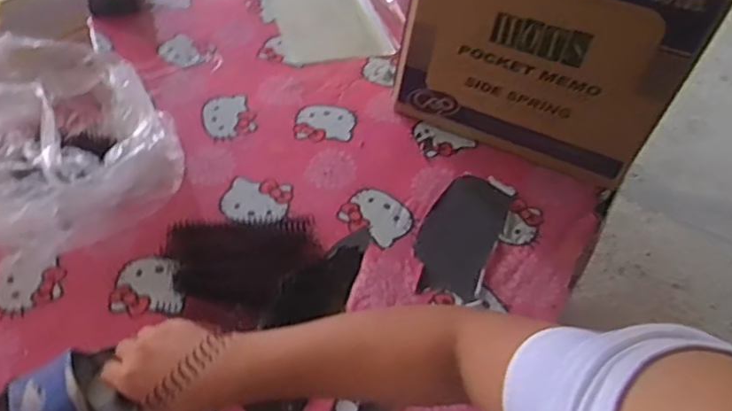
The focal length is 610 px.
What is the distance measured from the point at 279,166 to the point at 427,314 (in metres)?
0.345

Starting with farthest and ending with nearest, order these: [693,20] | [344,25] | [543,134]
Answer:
[344,25], [543,134], [693,20]

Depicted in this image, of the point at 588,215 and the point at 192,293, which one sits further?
the point at 588,215

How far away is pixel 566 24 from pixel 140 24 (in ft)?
2.032

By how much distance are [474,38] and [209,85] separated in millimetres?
368

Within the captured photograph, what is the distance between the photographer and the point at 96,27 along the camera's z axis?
2.881 ft

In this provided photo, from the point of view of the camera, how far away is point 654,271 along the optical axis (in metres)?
1.806

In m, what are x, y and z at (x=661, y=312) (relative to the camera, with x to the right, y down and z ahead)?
(0.782, 0.275, 1.793)

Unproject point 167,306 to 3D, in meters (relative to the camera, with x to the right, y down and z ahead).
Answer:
(-0.204, 0.101, 0.611)

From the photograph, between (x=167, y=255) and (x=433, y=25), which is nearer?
(x=167, y=255)

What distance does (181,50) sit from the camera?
86.6cm

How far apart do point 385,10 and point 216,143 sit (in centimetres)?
41.9

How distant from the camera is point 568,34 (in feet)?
2.163

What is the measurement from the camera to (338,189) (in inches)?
29.54

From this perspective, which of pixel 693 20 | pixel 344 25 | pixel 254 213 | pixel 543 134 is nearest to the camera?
pixel 693 20

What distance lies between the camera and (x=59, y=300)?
23.76 inches

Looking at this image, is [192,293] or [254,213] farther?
[254,213]

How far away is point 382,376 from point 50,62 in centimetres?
54.4

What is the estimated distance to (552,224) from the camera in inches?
29.63

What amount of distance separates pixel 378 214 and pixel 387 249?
1.92 inches

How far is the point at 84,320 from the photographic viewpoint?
1.953ft

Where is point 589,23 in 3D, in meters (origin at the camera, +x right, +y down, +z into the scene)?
(0.226, -0.189, 0.637)

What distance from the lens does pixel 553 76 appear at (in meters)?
0.714
